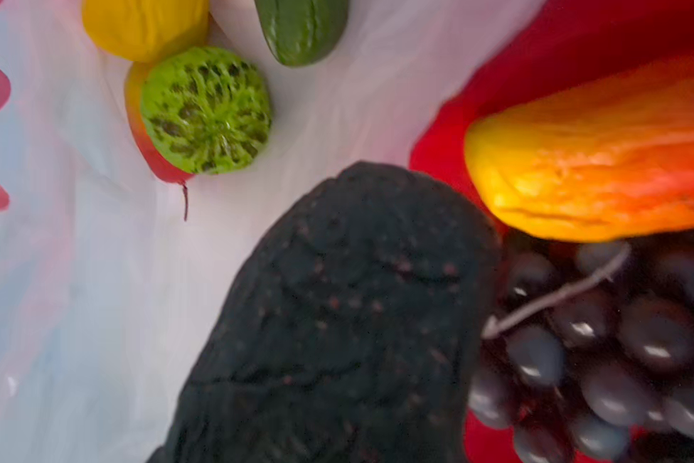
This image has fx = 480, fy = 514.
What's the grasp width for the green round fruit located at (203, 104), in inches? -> 2.7
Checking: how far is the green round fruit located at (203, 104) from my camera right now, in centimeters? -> 24.8
